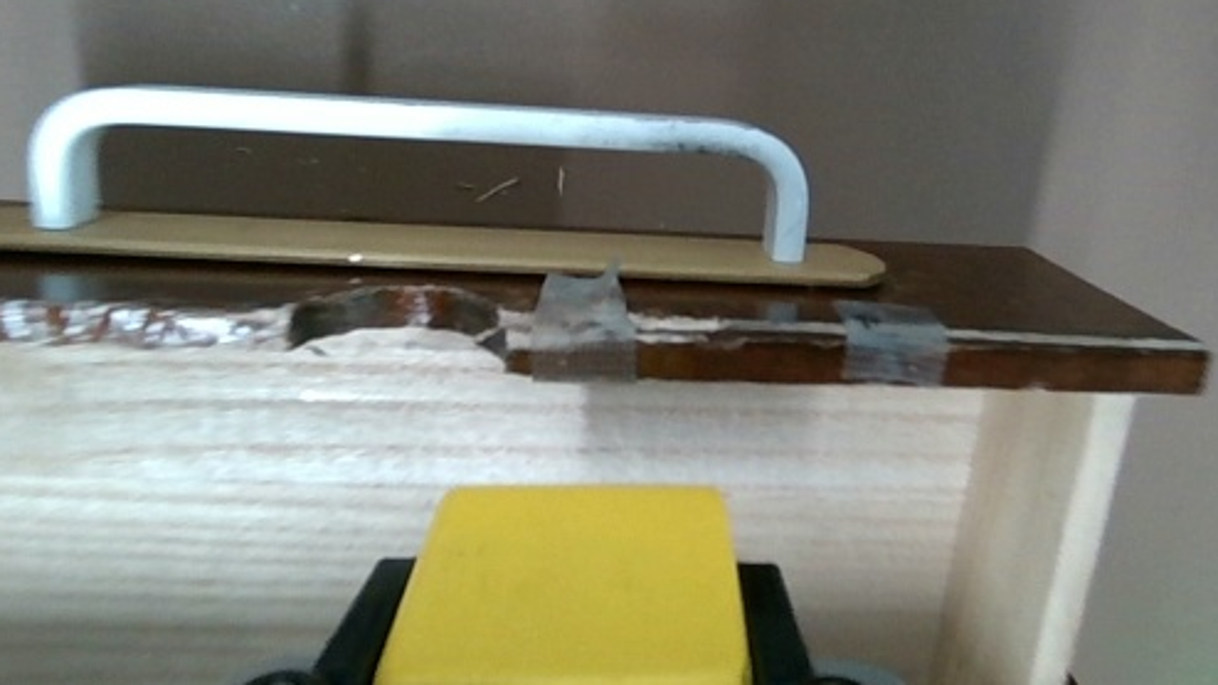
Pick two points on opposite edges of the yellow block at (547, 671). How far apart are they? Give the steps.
True size ≈ 4.8 cm
Endpoints: (378, 671), (748, 671)
Size in pixels = 748 - 378 = 370 px
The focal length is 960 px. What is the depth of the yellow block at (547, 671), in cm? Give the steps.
Depth = focal length * true size / size in pixels = 960 * 4.8 / 370 = 12.5 cm
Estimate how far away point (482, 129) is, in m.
0.200
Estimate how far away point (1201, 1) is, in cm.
35.8
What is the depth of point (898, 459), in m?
0.265
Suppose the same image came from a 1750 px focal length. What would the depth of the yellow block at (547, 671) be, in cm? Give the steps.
Depth = focal length * true size / size in pixels = 1750 * 4.8 / 370 = 22.7 cm
